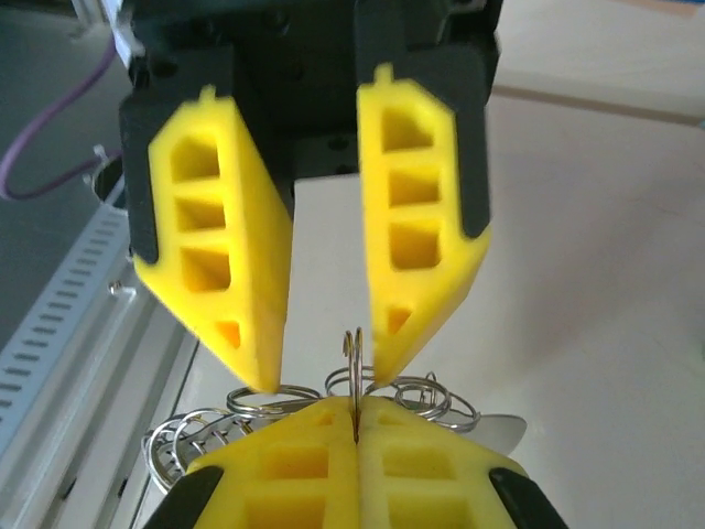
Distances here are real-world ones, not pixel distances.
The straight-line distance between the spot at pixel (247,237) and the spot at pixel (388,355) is 38mm.
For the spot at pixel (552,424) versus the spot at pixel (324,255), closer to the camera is the spot at pixel (552,424).
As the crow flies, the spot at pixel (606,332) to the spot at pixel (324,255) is 251mm.
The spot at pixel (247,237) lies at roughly 91mm from the camera.
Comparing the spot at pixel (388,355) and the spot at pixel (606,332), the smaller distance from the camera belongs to the spot at pixel (388,355).
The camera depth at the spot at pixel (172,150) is 92mm.
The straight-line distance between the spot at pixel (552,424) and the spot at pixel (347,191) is 274mm.
